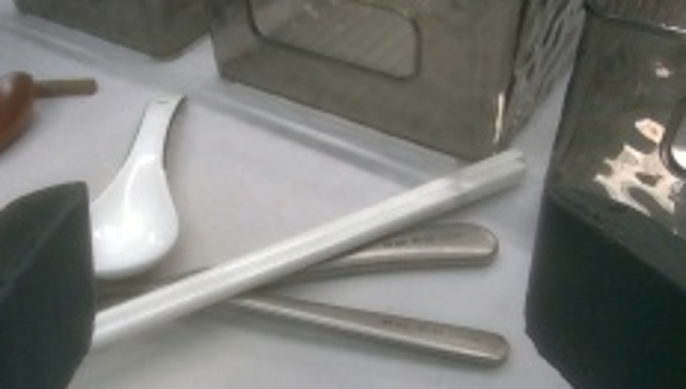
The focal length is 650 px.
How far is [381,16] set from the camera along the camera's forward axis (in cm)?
27.8

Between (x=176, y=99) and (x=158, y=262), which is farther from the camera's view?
(x=176, y=99)

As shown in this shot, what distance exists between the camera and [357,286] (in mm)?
228

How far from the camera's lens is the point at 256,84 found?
0.317 m

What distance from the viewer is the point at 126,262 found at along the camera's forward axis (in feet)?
0.688

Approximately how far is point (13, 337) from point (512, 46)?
206mm

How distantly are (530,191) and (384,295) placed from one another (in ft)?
0.253

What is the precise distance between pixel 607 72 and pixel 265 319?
0.435 ft

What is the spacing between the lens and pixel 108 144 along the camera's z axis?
29.3cm

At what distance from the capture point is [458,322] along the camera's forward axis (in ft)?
0.713

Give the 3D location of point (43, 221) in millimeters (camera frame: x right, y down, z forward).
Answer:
(-38, 3, 78)

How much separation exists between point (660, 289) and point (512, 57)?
172 millimetres

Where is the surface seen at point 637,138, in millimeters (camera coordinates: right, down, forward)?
(91, -18, 216)

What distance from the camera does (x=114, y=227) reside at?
233mm

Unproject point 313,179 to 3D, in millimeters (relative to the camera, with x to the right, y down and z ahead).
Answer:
(-13, -6, 270)

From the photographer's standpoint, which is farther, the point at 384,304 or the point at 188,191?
the point at 188,191

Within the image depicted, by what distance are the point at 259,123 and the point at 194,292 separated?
0.116m

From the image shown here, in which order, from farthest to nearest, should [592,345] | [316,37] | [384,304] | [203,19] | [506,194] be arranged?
1. [203,19]
2. [316,37]
3. [506,194]
4. [384,304]
5. [592,345]

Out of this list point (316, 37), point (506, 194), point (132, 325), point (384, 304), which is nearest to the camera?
point (132, 325)

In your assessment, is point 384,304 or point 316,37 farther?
point 316,37

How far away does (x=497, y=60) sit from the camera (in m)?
0.239

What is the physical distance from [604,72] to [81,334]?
0.178 meters

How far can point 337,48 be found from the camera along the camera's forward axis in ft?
0.932
